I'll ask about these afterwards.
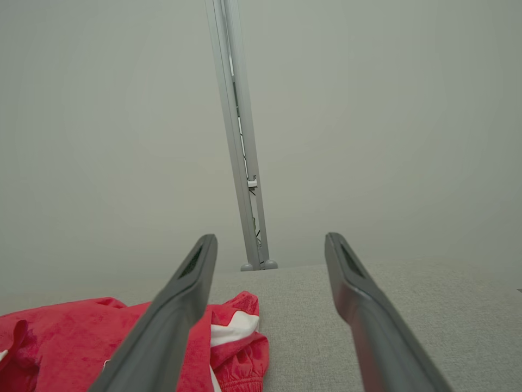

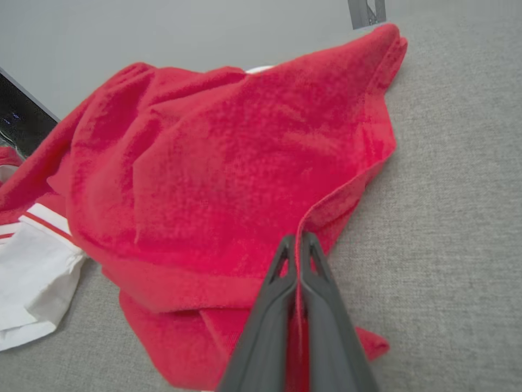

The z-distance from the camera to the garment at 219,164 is 12.2cm.
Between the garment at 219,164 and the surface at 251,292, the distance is 5.6cm.
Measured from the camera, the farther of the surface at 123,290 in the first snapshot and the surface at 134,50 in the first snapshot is the surface at 134,50 in the first snapshot.
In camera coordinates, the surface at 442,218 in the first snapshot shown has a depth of 69.6cm.
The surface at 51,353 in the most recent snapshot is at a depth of 16.5cm.
